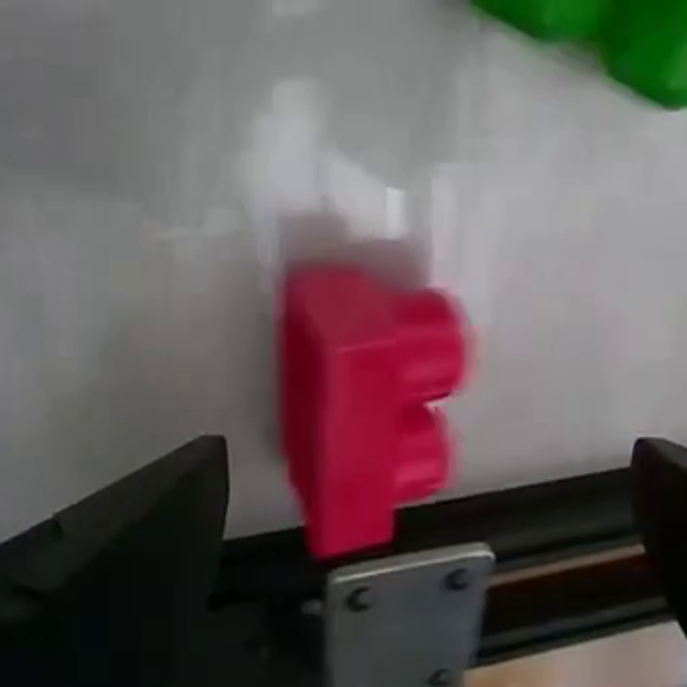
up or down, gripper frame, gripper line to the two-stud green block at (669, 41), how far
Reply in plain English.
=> Offset is 6.9 centimeters up.
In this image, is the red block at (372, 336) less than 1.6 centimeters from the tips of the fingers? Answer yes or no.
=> no
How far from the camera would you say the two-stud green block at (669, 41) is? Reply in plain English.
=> The camera is 11.1 centimeters from the two-stud green block at (669, 41).
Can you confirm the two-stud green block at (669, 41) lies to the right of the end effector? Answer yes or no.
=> yes
